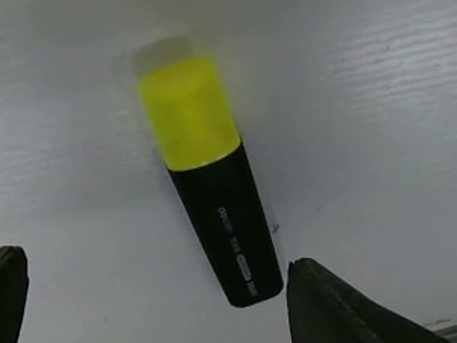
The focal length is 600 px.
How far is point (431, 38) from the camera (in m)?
0.20
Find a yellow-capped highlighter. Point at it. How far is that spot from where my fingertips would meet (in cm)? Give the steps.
Where the fingertips would meet: pixel (153, 263), depth: about 14.9 cm
Yellow-capped highlighter: pixel (202, 149), depth: about 19.8 cm
Forward = object depth - fingertip depth = 19.8 - 14.9 = 4.9 cm
Right of the fingertips: about 1.4 cm
Down from the fingertips: about -3.2 cm
Total distance = sqrt(forward^2 + right^2 + down^2) = sqrt(4.9^2 + 1.4^2 + (-3.2)^2) = 6.0 cm
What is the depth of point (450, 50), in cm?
20.6
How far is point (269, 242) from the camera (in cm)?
23.1
